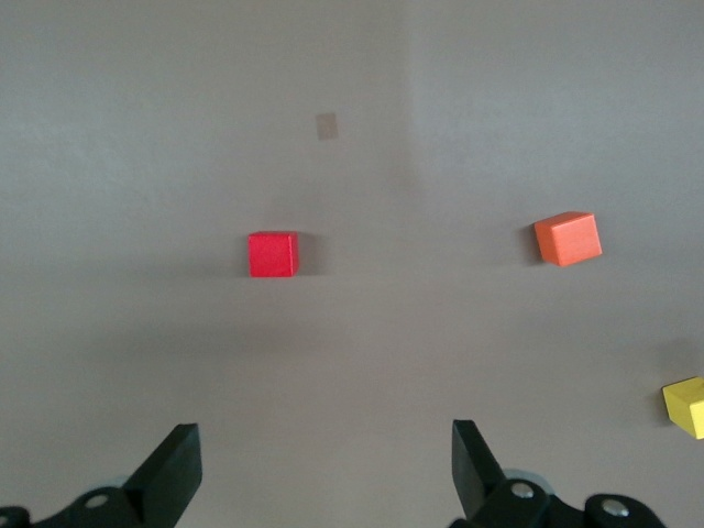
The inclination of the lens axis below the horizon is 81 deg.
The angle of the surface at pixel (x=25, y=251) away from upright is 90 deg.
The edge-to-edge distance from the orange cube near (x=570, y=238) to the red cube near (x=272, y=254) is 11 inches.
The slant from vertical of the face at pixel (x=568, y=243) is 90 deg.
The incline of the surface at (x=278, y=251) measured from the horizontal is 5 deg.
